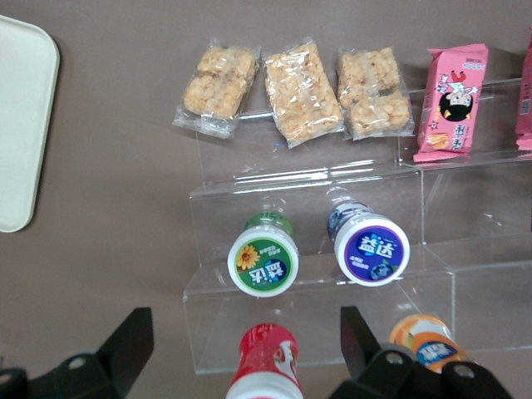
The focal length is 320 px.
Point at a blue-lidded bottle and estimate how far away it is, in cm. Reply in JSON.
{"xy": [370, 248], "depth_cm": 24.3}
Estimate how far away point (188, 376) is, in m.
0.458
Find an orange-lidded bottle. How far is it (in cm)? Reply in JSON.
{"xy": [426, 344], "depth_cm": 23.6}
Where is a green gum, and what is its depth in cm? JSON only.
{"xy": [263, 258], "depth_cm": 24.9}
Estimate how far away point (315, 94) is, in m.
0.351
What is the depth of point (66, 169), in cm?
41.9
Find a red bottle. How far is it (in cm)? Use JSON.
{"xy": [264, 362], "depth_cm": 23.1}
